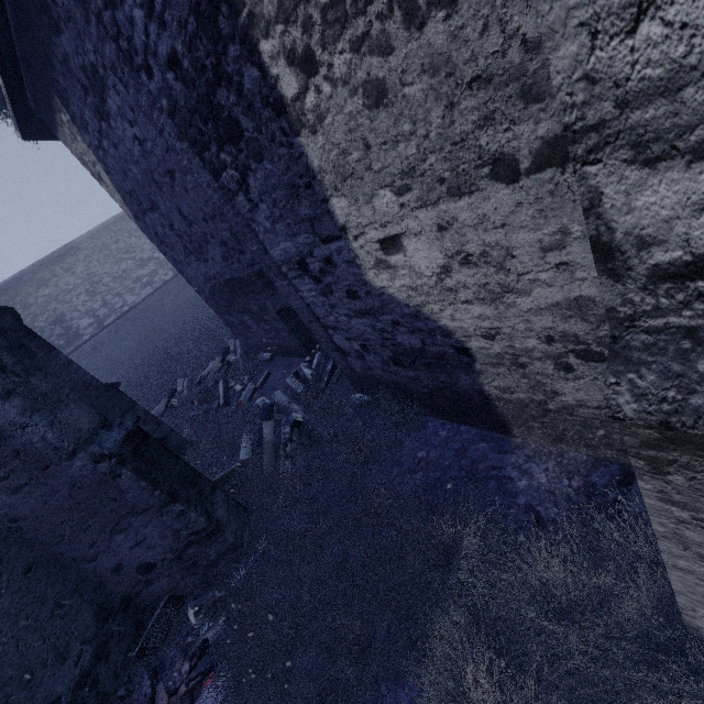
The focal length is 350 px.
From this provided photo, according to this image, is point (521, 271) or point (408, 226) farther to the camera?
point (408, 226)

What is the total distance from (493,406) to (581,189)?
302 centimetres

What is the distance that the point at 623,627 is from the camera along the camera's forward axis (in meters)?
2.09

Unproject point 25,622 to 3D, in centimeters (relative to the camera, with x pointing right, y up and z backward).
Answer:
(-298, -247, -321)

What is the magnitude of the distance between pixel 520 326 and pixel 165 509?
3.86 metres

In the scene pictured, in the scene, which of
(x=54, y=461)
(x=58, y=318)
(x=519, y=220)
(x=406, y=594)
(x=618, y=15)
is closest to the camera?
(x=618, y=15)

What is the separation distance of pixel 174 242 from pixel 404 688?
8.57 m

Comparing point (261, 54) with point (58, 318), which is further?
point (58, 318)

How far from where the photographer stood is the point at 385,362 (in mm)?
4316

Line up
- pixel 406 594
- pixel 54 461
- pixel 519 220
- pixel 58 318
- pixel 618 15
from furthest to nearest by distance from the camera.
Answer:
pixel 58 318, pixel 54 461, pixel 406 594, pixel 519 220, pixel 618 15

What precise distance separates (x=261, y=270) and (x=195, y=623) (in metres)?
5.12

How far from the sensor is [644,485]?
1188mm

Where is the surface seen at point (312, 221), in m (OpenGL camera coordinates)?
(-0.36, 1.20, -3.24)

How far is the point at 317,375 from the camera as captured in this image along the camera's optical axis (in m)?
6.95

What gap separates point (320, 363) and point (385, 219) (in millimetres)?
4933

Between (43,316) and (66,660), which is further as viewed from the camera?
(43,316)

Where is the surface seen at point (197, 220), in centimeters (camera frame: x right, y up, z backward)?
(-282, 240, -643)

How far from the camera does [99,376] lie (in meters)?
24.1

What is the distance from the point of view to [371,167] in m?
2.42

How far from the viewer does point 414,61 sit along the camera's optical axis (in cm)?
179

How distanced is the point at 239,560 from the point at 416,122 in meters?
4.71

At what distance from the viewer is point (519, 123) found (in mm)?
1699

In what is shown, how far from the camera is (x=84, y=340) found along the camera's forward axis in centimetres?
2339
